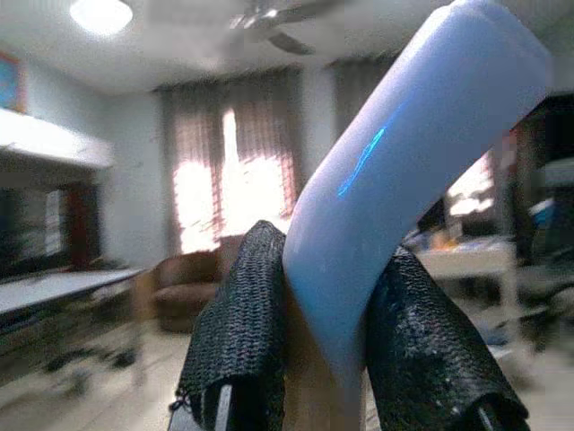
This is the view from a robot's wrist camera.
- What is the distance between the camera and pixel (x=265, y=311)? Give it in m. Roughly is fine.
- 0.06 meters
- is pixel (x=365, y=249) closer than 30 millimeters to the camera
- no
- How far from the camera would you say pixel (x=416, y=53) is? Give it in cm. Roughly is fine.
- 7 centimeters
